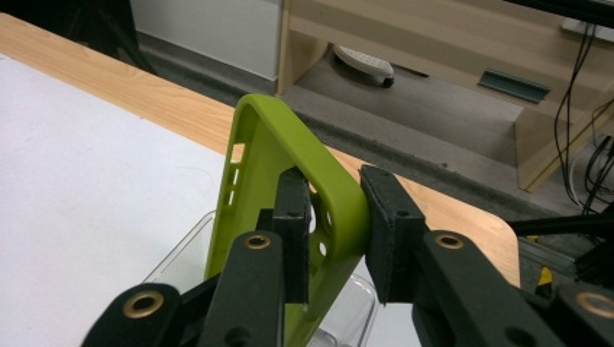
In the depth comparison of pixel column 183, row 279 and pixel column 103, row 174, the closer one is pixel column 183, row 279.
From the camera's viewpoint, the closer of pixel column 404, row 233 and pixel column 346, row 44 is pixel column 404, row 233.
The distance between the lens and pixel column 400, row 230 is 0.070 metres.
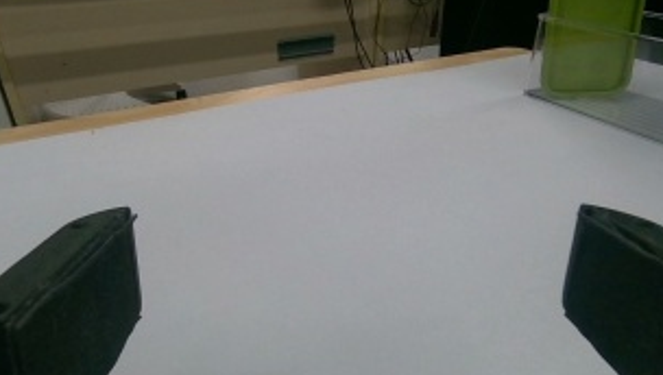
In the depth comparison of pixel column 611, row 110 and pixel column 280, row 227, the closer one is pixel column 280, row 227.
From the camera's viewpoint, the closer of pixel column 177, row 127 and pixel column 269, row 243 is pixel column 269, row 243.
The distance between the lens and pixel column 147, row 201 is 0.287 metres.
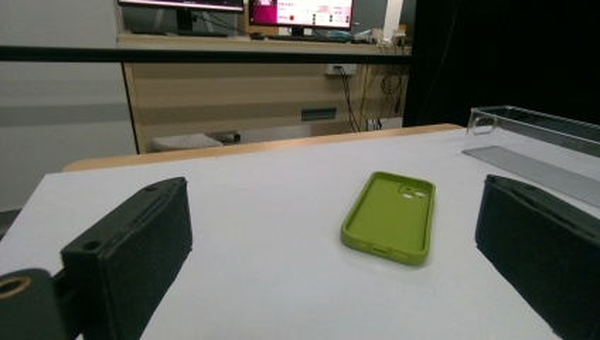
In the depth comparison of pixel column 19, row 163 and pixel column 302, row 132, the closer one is pixel column 19, row 163.
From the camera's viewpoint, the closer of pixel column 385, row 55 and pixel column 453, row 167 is pixel column 453, row 167.
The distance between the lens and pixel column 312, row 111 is 1.664 metres.
